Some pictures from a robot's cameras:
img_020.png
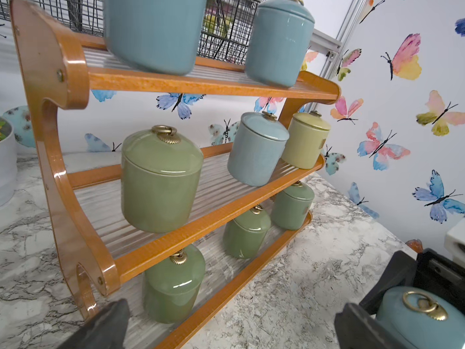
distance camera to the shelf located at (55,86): 13.6 cm
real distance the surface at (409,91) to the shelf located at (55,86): 88.6 cm
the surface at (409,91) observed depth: 70.3 cm
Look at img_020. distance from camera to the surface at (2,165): 32.9 cm
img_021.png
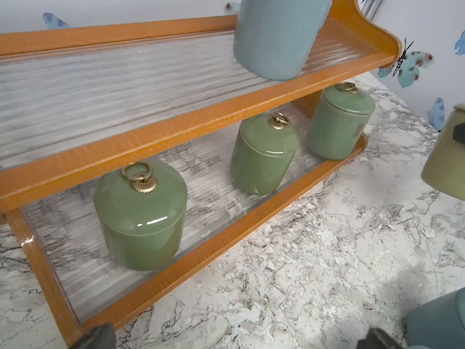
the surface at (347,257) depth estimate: 33.5 cm
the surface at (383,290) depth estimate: 31.6 cm
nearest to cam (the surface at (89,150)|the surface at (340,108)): the surface at (89,150)
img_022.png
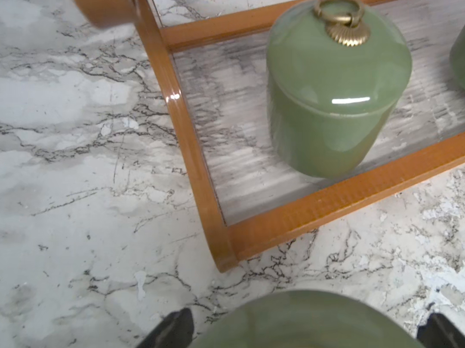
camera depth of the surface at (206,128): 23.2 cm
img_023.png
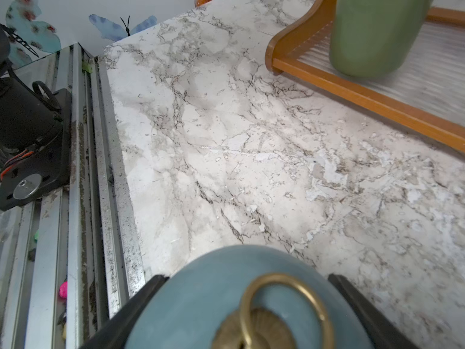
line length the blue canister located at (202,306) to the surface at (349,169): 16.0 cm
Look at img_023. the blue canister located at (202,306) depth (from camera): 6.1 cm
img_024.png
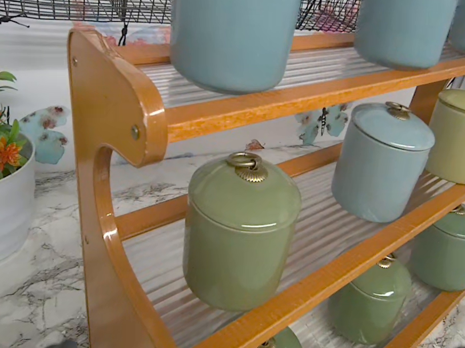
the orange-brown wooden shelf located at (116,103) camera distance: 18.9 cm
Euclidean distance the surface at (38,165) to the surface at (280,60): 49.9 cm
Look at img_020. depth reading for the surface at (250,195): 32.4 cm
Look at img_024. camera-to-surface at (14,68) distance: 51.2 cm
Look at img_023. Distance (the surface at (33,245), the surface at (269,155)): 23.5 cm
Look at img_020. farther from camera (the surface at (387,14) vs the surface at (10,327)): the surface at (387,14)
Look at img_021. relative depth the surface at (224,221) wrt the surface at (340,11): -8.8 cm
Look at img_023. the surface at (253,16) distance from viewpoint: 36.4 cm
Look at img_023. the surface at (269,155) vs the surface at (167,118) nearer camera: the surface at (269,155)
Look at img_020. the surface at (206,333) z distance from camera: 30.5 cm
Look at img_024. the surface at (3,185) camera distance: 40.9 cm
